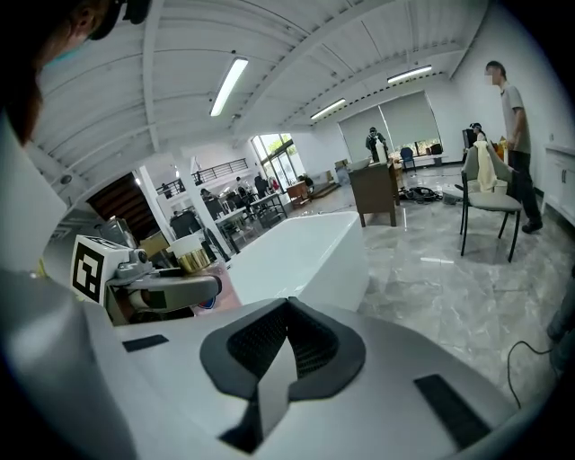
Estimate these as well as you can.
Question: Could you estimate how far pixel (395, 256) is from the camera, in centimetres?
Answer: Pixel (395, 256) sits about 100.7 centimetres away.

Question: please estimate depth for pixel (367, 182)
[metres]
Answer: Its depth is about 1.375 metres.

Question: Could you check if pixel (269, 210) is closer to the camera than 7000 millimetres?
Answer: yes

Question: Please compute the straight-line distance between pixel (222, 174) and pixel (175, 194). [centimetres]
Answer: It comes to 266.8 centimetres.

